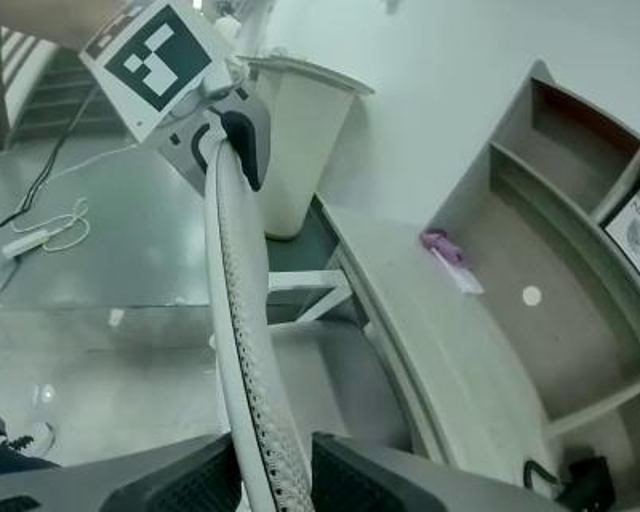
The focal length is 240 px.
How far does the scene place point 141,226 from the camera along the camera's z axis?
0.93 metres

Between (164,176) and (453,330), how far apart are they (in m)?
1.64

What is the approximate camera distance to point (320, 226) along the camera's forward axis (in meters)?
1.47

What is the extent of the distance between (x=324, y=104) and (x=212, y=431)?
1.30m

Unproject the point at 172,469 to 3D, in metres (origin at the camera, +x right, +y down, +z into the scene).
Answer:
(-0.042, 0.061, 0.043)

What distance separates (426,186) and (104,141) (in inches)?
89.93

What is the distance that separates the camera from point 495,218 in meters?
0.68

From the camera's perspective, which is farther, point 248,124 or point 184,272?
point 184,272

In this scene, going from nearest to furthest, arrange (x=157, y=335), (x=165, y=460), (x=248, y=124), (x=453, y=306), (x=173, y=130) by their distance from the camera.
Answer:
1. (x=165, y=460)
2. (x=173, y=130)
3. (x=248, y=124)
4. (x=453, y=306)
5. (x=157, y=335)

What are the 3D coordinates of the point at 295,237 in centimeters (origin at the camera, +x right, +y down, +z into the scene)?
(-12.9, -9.9, 128.6)

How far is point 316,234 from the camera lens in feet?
4.54

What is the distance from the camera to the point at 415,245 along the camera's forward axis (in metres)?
0.70

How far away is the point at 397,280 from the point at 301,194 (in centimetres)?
75.5

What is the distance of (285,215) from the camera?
1.18 metres

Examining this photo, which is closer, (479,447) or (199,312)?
(479,447)

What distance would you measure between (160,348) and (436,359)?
96.5 cm

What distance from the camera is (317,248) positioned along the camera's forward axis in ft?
4.22

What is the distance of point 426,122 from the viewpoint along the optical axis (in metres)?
0.92

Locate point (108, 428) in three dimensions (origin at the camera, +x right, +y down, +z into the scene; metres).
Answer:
(-0.733, 0.568, 0.495)

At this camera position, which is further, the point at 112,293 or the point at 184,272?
the point at 184,272

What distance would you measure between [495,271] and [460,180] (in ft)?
0.91

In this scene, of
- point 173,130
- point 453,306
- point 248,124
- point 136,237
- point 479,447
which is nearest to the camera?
point 173,130

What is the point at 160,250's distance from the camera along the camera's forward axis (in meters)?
0.87
